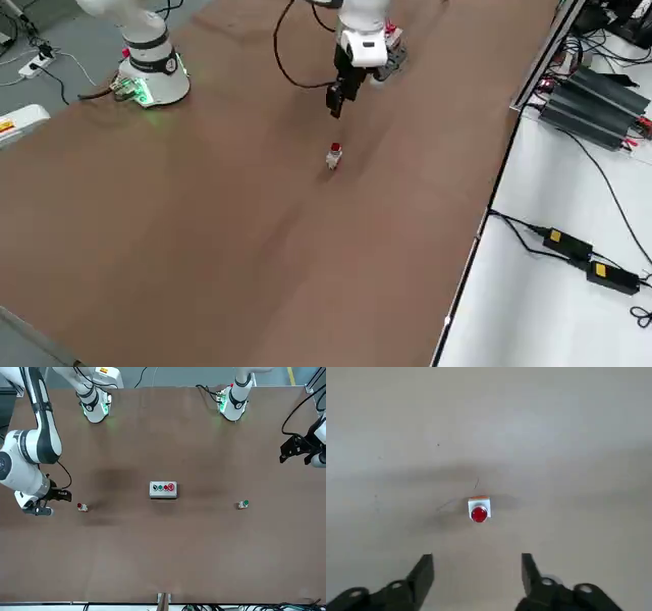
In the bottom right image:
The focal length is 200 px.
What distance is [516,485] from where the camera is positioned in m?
0.375

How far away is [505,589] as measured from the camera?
1.373 feet

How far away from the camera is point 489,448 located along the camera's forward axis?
360 millimetres

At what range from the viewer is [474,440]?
1.171 ft

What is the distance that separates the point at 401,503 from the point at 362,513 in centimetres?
8.0

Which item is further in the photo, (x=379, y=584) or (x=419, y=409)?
(x=379, y=584)

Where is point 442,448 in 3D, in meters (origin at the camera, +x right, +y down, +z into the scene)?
(-0.086, -0.076, 0.358)

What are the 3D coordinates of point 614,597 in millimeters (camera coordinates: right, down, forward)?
(273, 235, 427)

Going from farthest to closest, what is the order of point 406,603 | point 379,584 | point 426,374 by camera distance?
1. point 379,584
2. point 426,374
3. point 406,603

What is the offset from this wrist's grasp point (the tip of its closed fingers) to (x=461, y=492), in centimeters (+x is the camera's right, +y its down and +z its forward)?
(-4.4, -5.0, 22.0)

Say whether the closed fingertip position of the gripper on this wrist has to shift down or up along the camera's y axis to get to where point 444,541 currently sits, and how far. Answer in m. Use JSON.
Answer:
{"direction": "down", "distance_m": 0.049}

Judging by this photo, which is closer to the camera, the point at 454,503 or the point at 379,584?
the point at 454,503

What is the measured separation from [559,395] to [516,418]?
0.085 m

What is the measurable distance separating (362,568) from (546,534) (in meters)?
0.383

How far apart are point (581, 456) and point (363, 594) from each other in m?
0.375

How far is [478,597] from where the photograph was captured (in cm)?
42.1

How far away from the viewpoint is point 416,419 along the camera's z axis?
0.348m

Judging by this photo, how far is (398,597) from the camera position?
0.091 metres

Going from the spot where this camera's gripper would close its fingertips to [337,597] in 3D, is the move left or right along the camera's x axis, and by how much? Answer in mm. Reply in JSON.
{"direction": "left", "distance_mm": 65}

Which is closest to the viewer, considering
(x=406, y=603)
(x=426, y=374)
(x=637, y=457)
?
(x=406, y=603)

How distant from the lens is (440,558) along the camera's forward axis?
1.318 ft

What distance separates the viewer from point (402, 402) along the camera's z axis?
0.342m

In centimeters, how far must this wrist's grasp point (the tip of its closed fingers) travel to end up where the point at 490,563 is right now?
27.0

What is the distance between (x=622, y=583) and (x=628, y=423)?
332 millimetres

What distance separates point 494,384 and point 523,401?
5.7cm

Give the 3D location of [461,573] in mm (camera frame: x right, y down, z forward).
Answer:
(-58, 174, 409)

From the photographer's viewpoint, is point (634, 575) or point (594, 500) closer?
point (594, 500)
